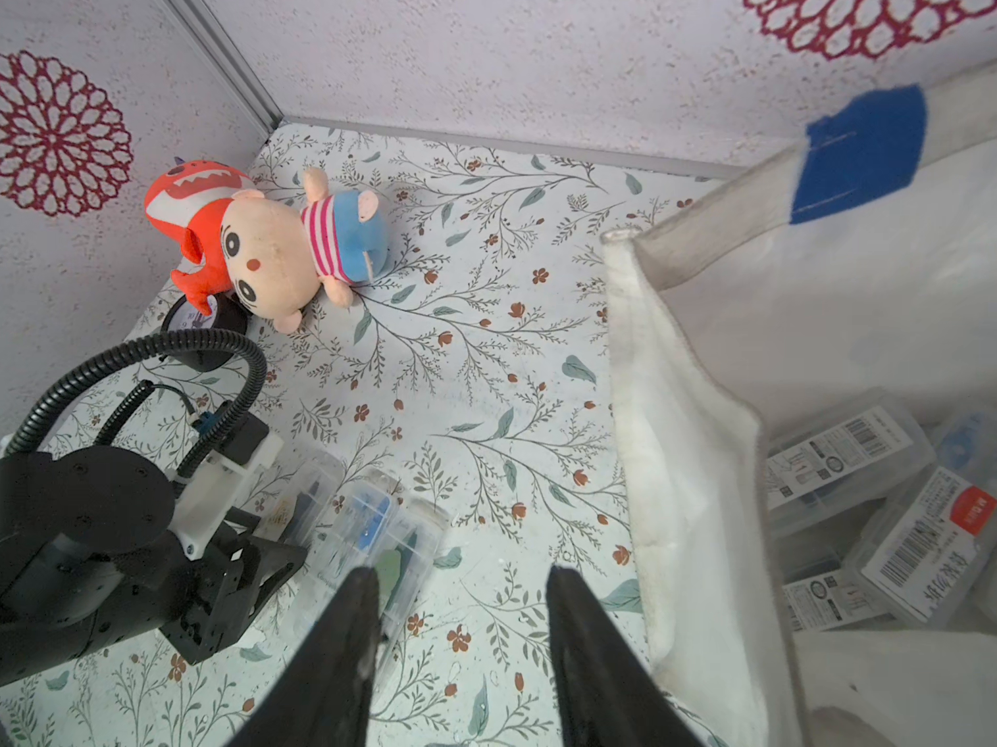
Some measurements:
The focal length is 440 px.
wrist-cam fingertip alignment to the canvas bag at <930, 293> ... right by 232 mm and up by 11 mm
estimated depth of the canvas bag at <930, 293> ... 220 mm
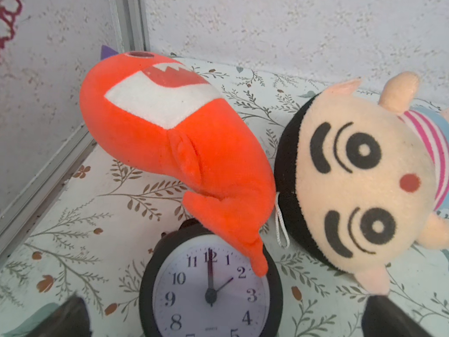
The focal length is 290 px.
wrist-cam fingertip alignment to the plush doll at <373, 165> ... right by 79 mm and up by 2 mm
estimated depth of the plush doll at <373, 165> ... 169 mm
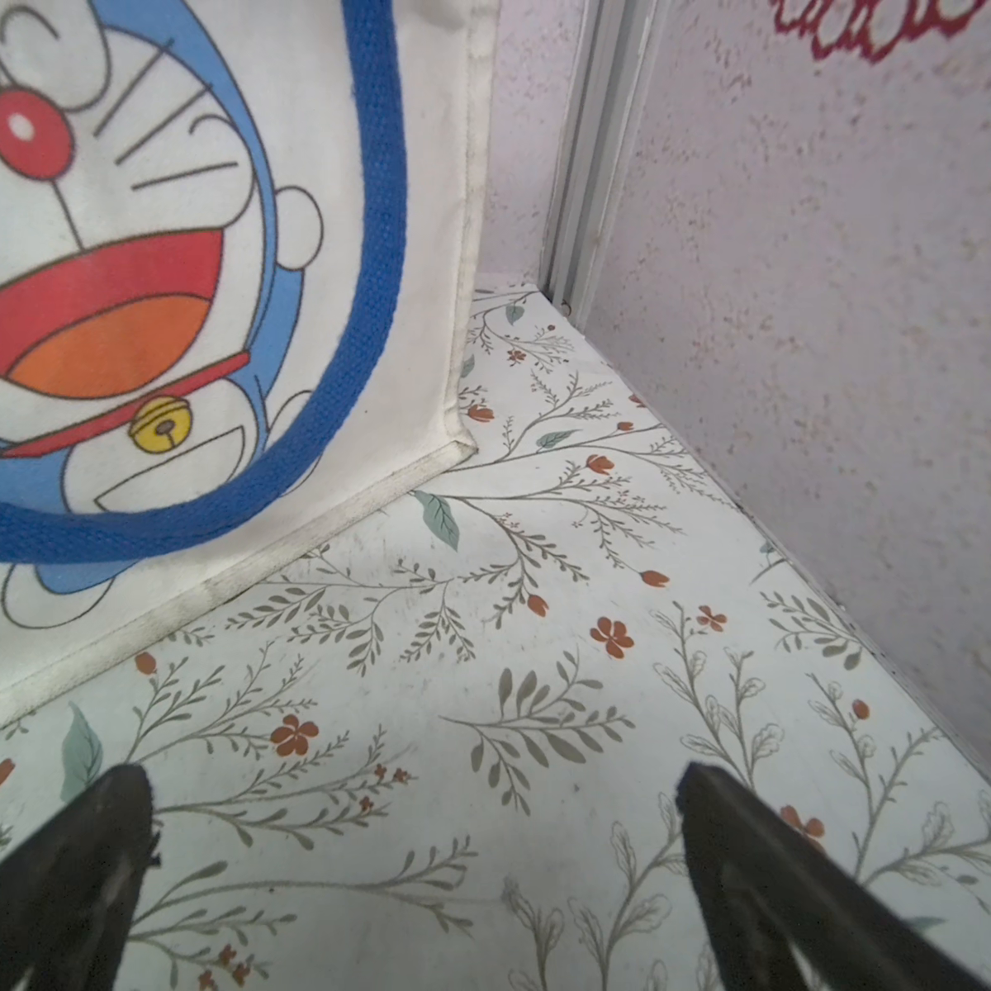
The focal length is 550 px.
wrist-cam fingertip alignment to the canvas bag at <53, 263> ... left by 93 mm and up by 72 mm
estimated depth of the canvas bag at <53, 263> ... 139 mm
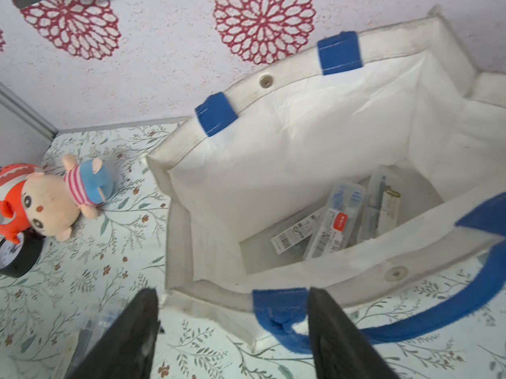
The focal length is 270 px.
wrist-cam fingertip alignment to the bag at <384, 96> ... right by 163 mm and up by 8 mm
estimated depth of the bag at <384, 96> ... 293 mm
